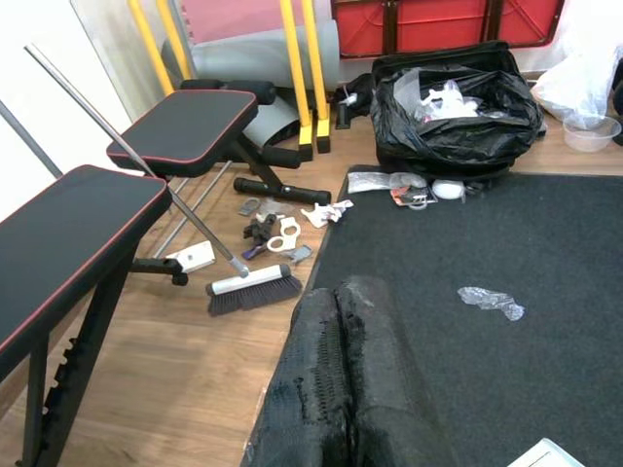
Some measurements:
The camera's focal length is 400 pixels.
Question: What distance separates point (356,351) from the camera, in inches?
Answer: 2.8

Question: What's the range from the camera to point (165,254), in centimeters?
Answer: 127.0

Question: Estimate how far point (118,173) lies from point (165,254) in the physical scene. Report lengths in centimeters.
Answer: 49.4

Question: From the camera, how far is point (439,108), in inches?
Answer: 50.9

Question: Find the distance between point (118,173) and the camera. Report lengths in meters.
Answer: 0.820

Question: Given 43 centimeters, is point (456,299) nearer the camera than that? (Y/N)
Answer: N

